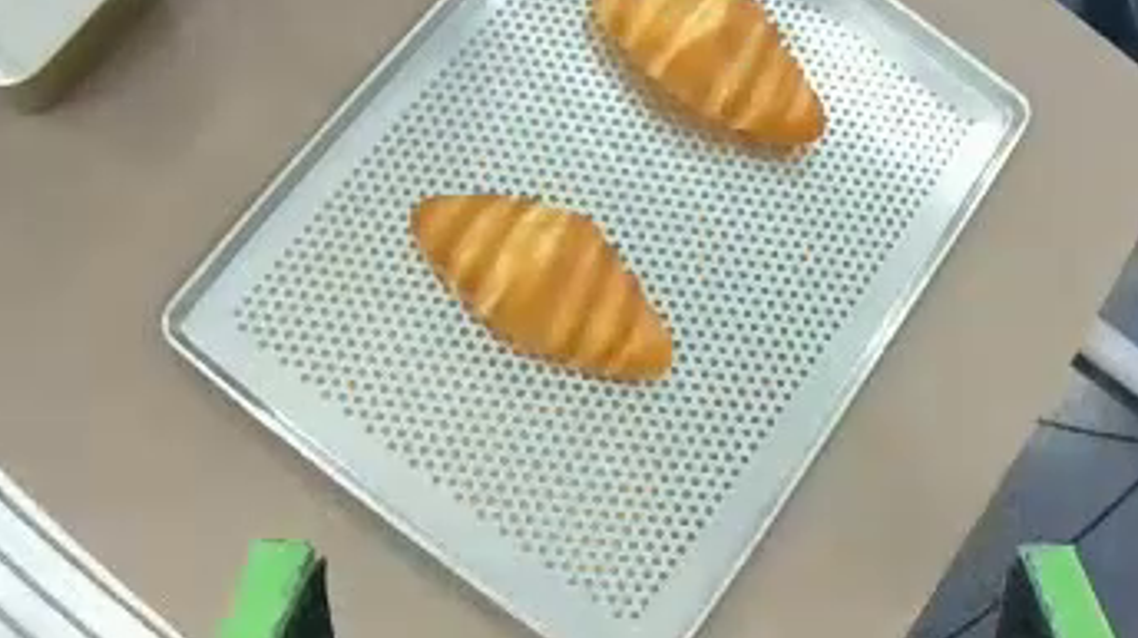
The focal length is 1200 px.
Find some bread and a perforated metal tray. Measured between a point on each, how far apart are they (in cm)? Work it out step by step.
Bread: at (534, 269), depth ≈ 57.0 cm
Perforated metal tray: at (600, 507), depth ≈ 58.7 cm
Gap across the image ≈ 12.4 cm
Depth gap = 58.7 - 57.0 = 1.7 cm
Total distance = √(gap across the image² + depth gap²) = √(12.4² + 1.7²) = 12.5 cm
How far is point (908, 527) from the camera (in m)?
0.610
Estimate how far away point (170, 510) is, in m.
0.549
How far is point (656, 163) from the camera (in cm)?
64.7
